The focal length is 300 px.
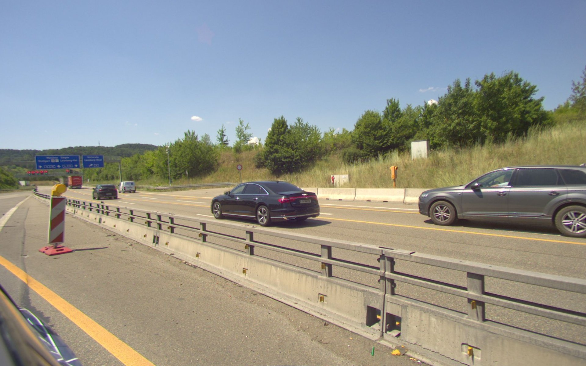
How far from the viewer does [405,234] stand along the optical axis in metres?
7.86

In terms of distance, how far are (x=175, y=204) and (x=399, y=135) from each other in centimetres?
3045

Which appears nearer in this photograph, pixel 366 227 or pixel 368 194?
pixel 366 227

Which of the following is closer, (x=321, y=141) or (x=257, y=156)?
(x=321, y=141)

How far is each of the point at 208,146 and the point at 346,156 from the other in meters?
29.5

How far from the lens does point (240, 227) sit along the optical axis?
9.79m

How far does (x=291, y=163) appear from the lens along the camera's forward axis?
4964 centimetres

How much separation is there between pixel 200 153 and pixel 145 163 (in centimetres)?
2813

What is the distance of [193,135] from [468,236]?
6431 cm

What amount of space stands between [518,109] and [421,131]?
59.9ft

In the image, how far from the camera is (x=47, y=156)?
78568 millimetres

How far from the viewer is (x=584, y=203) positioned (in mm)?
6922

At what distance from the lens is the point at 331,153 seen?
48.3 m

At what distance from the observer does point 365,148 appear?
4203cm

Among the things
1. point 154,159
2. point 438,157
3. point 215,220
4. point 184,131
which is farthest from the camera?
point 154,159

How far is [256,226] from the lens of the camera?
389 inches

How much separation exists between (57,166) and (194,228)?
90.8 meters

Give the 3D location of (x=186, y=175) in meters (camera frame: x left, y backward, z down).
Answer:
(19.74, -59.09, -1.15)

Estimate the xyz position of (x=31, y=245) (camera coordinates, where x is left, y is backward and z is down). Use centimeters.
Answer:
(667, -790, 159)

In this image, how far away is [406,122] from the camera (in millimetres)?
39935

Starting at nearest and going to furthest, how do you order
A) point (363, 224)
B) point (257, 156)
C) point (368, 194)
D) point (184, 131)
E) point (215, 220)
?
point (363, 224) → point (215, 220) → point (368, 194) → point (257, 156) → point (184, 131)

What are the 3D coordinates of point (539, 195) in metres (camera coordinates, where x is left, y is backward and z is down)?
(-6.20, -7.52, 0.32)

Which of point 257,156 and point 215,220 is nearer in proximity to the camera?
point 215,220
